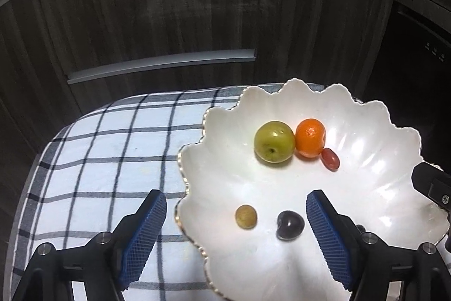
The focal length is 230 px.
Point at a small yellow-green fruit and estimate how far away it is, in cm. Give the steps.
Pixel: (246, 216)
Endpoints: (234, 217), (257, 217)
Span in pixels = 257 - 234 = 23 px
Physical span ~ 2.2 cm
Depth = focal length * physical span / span in pixels = 230 * 2.2 / 23 = 22.0 cm
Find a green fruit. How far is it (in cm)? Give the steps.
Pixel: (274, 146)
Endpoints: (274, 120), (274, 164)
Span in pixels = 164 - 120 = 44 px
Physical span ~ 4.9 cm
Depth = focal length * physical span / span in pixels = 230 * 4.9 / 44 = 25.6 cm
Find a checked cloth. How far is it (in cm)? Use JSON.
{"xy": [102, 148], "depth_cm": 28.2}
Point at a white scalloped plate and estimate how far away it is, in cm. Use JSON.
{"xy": [379, 177], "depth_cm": 24.1}
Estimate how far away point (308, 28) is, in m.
0.563
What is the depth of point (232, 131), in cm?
26.1
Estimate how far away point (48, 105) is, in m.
0.586
